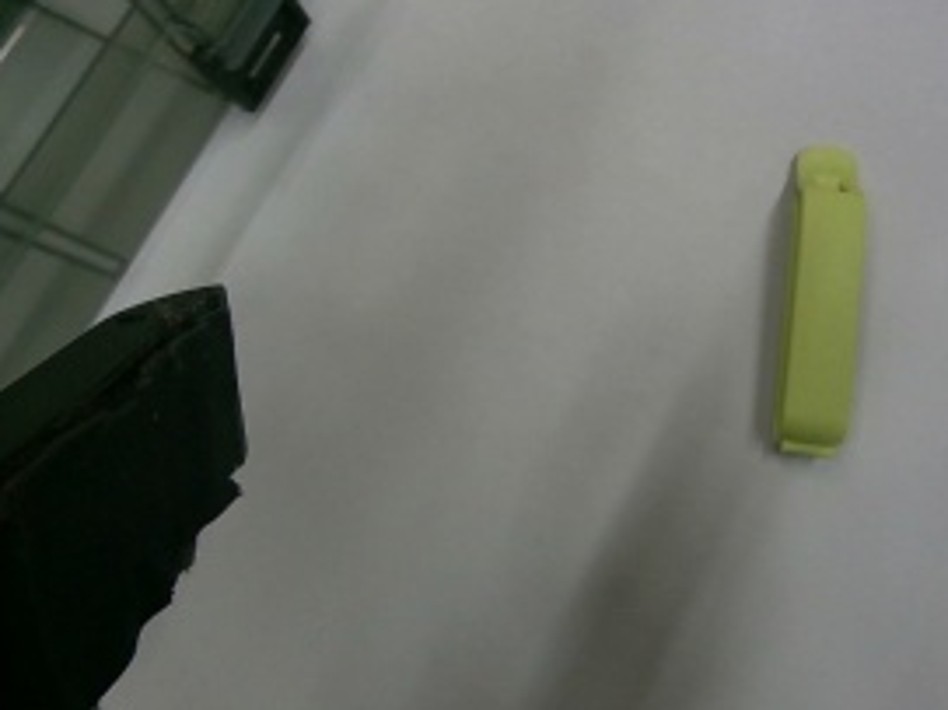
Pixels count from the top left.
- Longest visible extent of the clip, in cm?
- Roughly 6.5 cm.
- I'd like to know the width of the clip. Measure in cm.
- Around 1.4 cm, I'd say.
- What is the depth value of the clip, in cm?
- About 15.3 cm.
